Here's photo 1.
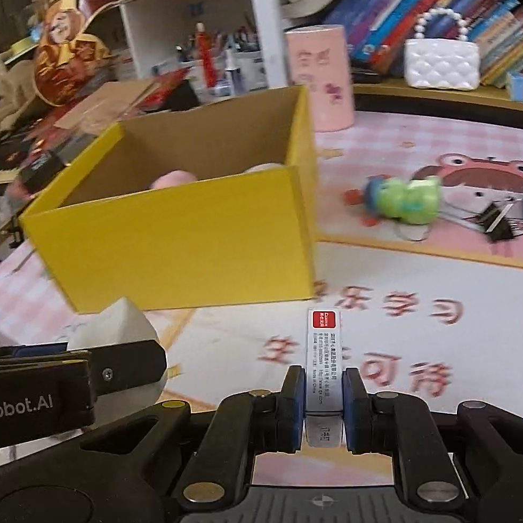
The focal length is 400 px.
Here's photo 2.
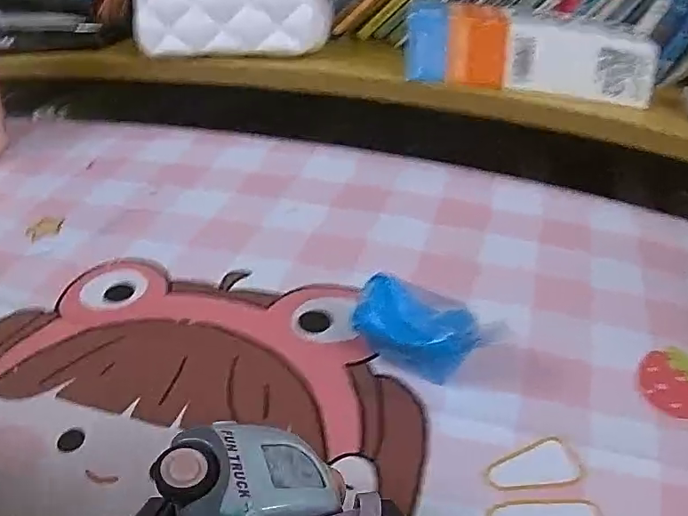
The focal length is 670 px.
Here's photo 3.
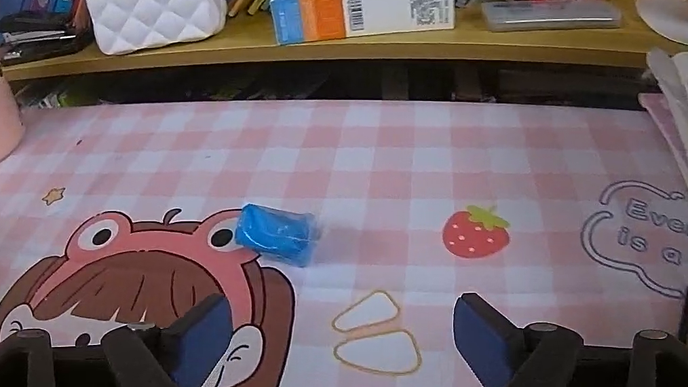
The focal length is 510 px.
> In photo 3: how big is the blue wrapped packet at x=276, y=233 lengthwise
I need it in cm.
I make the blue wrapped packet at x=276, y=233 about 4.3 cm.
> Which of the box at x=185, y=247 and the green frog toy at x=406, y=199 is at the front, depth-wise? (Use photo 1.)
The box is the nearer one.
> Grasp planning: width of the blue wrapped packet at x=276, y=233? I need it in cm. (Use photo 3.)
Around 2.5 cm across.
